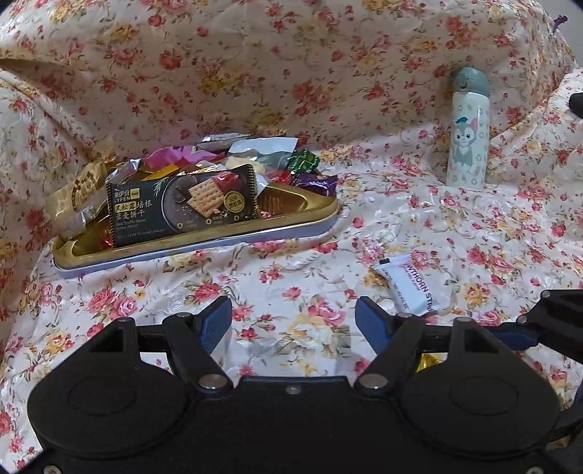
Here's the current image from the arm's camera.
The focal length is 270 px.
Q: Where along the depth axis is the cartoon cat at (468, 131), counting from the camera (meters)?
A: 0.312 m
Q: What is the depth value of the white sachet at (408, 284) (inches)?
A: 7.7 in
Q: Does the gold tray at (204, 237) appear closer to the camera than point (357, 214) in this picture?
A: Yes
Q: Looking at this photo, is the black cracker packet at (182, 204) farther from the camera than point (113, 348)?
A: Yes
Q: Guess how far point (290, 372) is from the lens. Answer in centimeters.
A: 15.7 cm
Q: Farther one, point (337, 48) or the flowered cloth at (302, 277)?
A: Point (337, 48)
